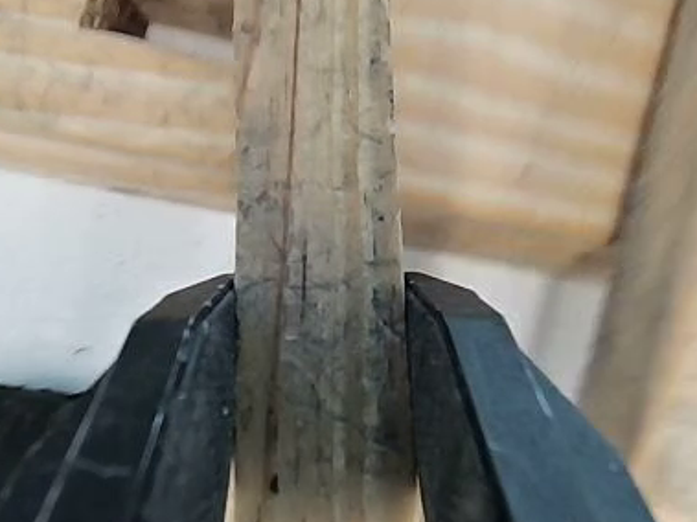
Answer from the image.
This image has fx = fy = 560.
Of the two, the point at <339, 403> and the point at <153, 17>, the farther is the point at <153, 17>.
Of the two, the point at <273, 348> and the point at <6, 11>, the farther is the point at <6, 11>.
The point at <366, 79> has a depth from the camera of 98 mm.
From the lens, the point at <482, 138> is about 117 mm away.
